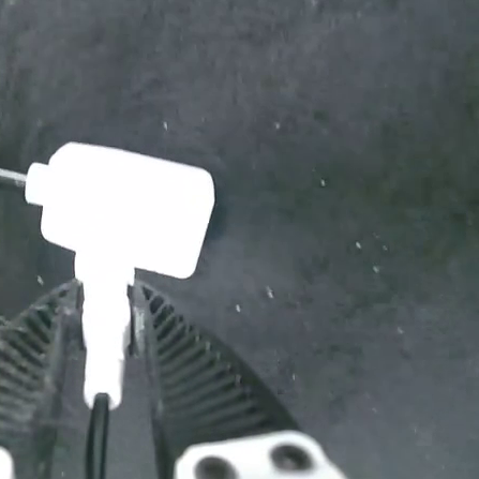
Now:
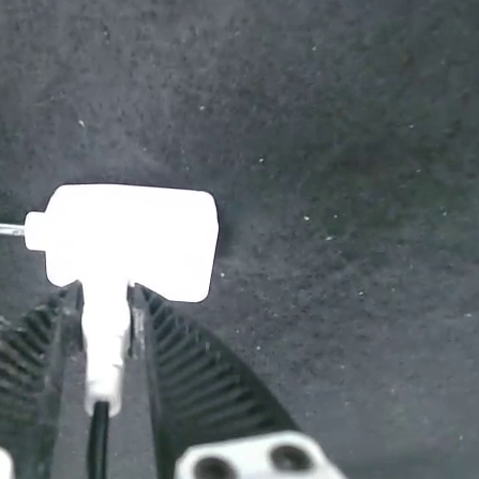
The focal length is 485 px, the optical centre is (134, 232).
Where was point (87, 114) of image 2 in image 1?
[172, 118]
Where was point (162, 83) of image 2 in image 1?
[245, 97]
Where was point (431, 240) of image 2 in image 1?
[472, 281]
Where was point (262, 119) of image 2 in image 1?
[329, 142]
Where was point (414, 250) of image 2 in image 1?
[456, 289]
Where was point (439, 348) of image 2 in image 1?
[471, 397]
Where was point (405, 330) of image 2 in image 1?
[440, 374]
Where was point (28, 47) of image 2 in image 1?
[132, 51]
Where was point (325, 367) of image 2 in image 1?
[357, 405]
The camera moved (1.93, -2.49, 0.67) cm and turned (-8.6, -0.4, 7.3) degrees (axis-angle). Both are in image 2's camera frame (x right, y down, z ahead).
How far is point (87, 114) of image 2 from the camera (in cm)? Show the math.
Same point in image 1: (172, 118)
Lens distortion: small
With the camera's turn undone = (172, 118) rotated by (8.6, 0.4, -7.3) degrees = (157, 33)
Parallax in y = 33 - 114 = -81 px
Pixels from centre = 33 - 232 = -199 px
Depth = (focal length * move down - pixels from centre * move ahead) / parallax = (485 * (-2.49) - (-199) * 0.67) / (-81) = (-1207.65 - (-133.33)) / (-81) = -1074.32 / (-81) = 13.3 cm
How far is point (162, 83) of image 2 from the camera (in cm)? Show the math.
Same point in image 1: (245, 97)
Lens distortion: small
With the camera's turn undone = (245, 97) rotated by (8.6, 0.4, -7.3) degrees = (231, 0)
Parallax in y = 0 - 83 = -83 px
Pixels from centre = 0 - 232 = -232 px
Depth = (focal length * move down - pixels from centre * move ahead) / parallax = (485 * (-2.49) - (-232) * 0.67) / (-83) = (-1207.65 - (-155.44)) / (-83) = -1052.21 / (-83) = 12.7 cm
